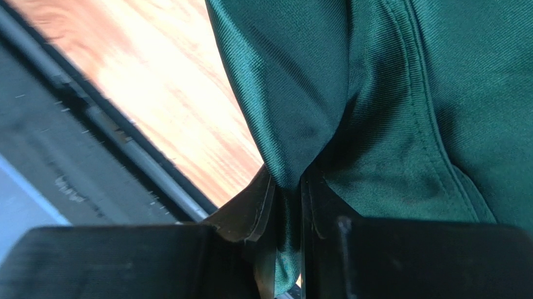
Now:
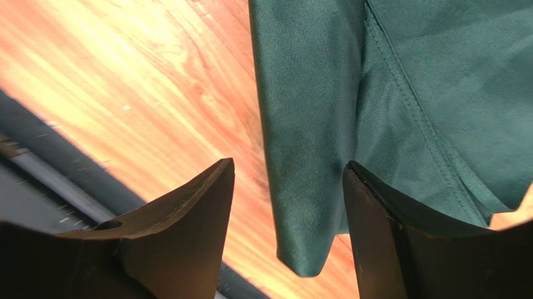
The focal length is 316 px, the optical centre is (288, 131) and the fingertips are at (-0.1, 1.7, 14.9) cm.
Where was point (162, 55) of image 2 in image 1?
[202, 56]
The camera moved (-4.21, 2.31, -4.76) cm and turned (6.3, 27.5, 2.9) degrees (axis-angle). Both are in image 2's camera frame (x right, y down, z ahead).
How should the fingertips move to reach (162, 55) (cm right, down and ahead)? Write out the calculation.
Match in image 1: (202, 56)
Lens distortion: small
With the camera's turn undone = (202, 56) rotated by (-6.3, -27.5, -2.9) degrees = (-3, 85)
Shift in x = -3 − 162 = -165 px
Pixels from centre = -3 − 288 = -291 px
Depth = (focal length × move right − pixels from centre × move ahead) ÷ shift = (316 × (-4.21) − (-291) × (-4.76)) ÷ (-165) = (-1330.36 − 1385.16) ÷ (-165) = -2715.52 ÷ (-165) = 16.5 cm
Right of the camera = (x − centre x) × depth ÷ focal length = (162 − 288) × 16.5 ÷ 316 = -6.6 cm
Down from the camera = (y − centre y) × depth ÷ focal length = (55 − 131) × 16.5 ÷ 316 = -4.0 cm
Offset = (right, down, depth) − fingertips = (-6.6, -4.0, 16.5) − (-0.1, 1.7, 14.9) = (-6.5, -5.7, 1.6) cm
Would the fingertips close on that exact spot? no
